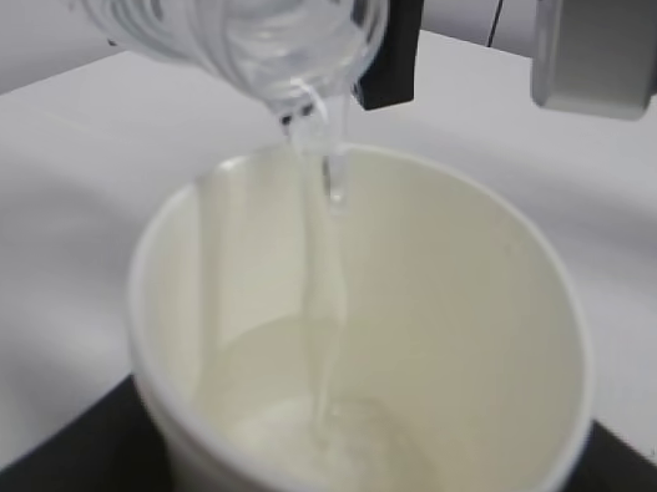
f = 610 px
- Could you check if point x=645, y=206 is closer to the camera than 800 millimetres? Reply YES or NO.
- YES.
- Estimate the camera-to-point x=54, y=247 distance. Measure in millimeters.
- 294 millimetres.
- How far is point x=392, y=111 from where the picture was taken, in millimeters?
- 463 millimetres.
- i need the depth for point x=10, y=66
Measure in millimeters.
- 428 millimetres.
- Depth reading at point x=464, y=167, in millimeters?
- 402 millimetres.
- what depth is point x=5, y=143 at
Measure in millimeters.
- 365 millimetres.
